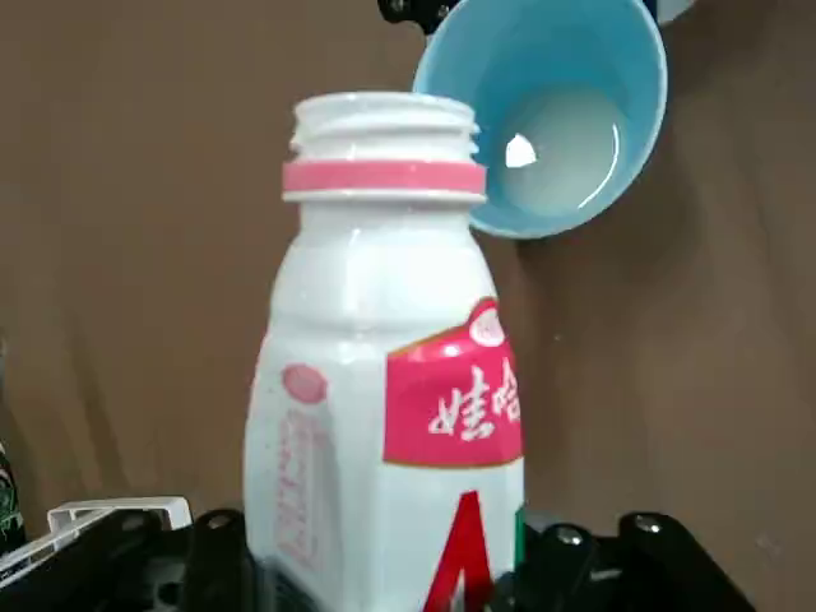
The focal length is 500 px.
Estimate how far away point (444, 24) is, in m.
0.154
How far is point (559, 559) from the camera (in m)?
0.098
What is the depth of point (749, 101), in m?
0.194
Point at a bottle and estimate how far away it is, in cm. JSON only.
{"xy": [384, 384], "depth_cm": 8.3}
